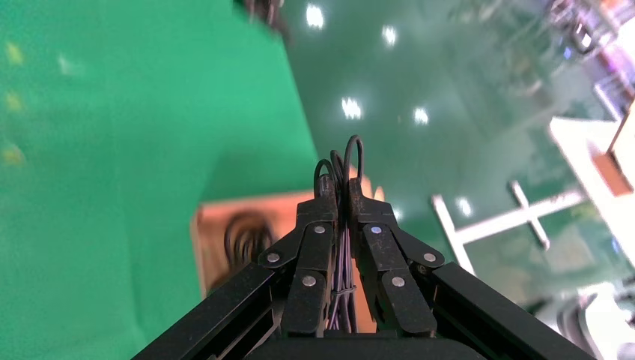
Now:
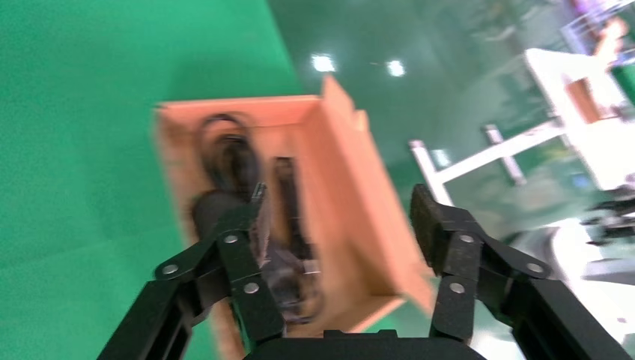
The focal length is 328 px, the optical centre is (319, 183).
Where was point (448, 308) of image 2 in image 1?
on the gripper
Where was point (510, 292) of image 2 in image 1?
on the gripper
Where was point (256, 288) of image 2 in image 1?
on the gripper
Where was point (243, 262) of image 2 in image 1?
on the gripper
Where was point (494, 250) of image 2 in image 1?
on the gripper
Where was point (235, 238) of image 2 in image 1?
on the gripper
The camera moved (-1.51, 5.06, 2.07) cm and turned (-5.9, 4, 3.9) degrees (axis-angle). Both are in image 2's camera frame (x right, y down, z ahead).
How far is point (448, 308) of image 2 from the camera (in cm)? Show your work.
In image 1: it moves with the camera, so can't triangulate
Depth by eye ≈ 8.1 cm
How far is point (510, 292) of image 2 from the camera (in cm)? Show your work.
In image 1: it moves with the camera, so can't triangulate
Depth by eye ≈ 10.1 cm
